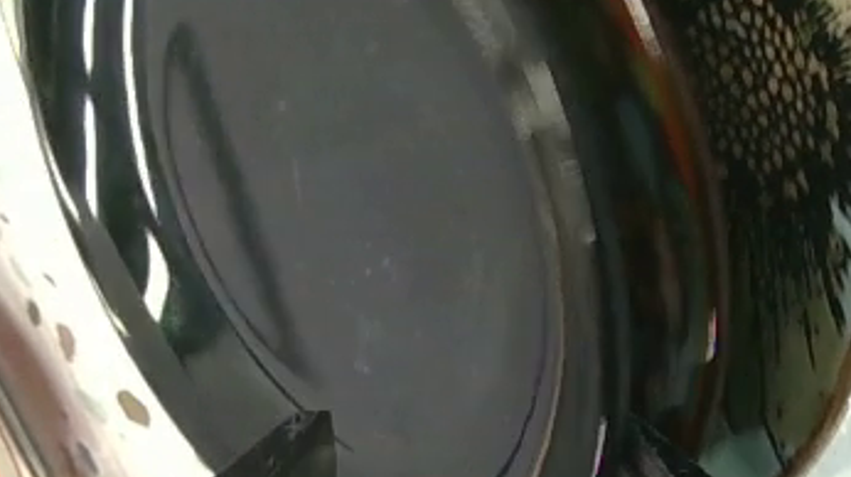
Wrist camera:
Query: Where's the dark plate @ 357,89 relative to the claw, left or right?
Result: left
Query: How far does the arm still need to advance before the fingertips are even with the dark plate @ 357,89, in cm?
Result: 3.7
